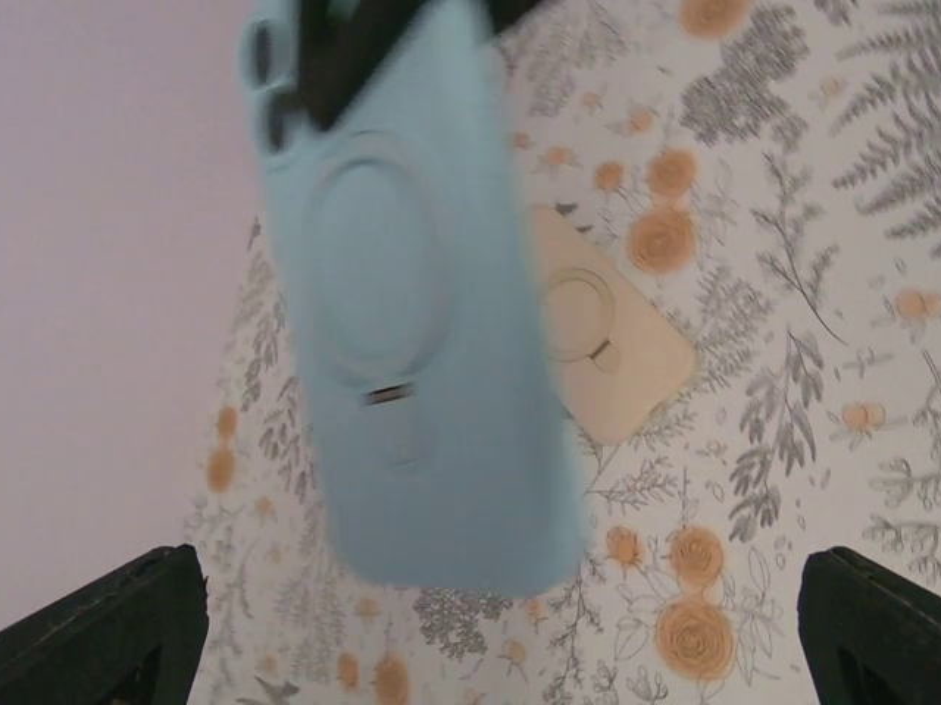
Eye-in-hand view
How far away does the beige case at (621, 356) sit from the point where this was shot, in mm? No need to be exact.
Seen from the camera, the beige case at (621, 356) lies at a depth of 355 mm.
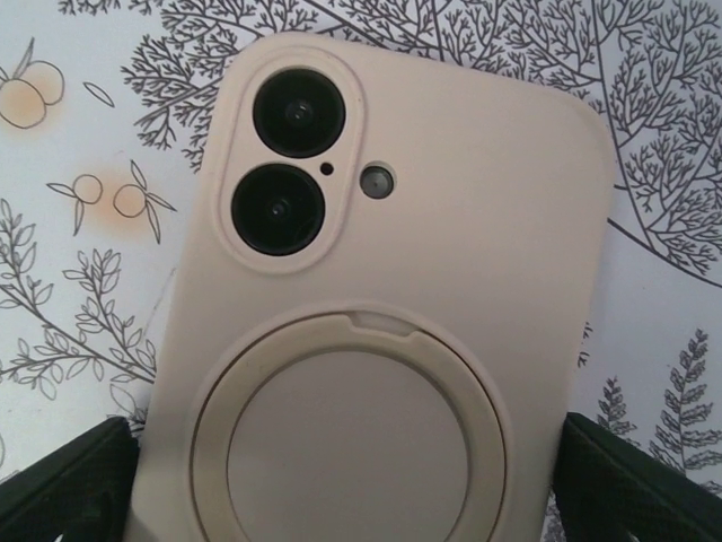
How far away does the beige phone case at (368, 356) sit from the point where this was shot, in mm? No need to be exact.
Seen from the camera, the beige phone case lies at a depth of 90 mm.
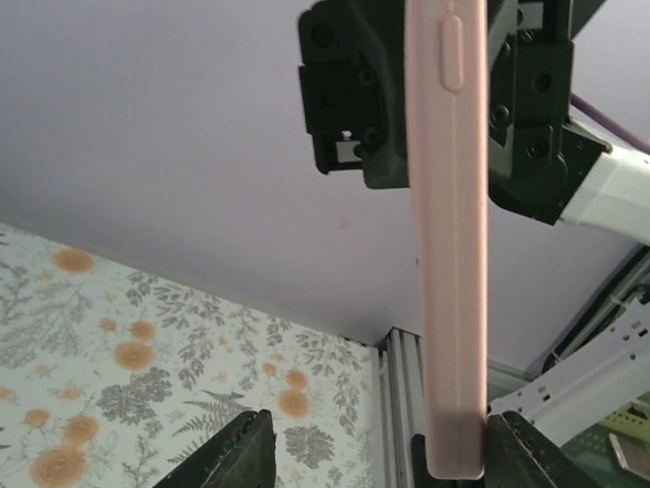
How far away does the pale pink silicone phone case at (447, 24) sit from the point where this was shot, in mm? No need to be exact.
Seen from the camera, the pale pink silicone phone case lies at a depth of 75 mm.
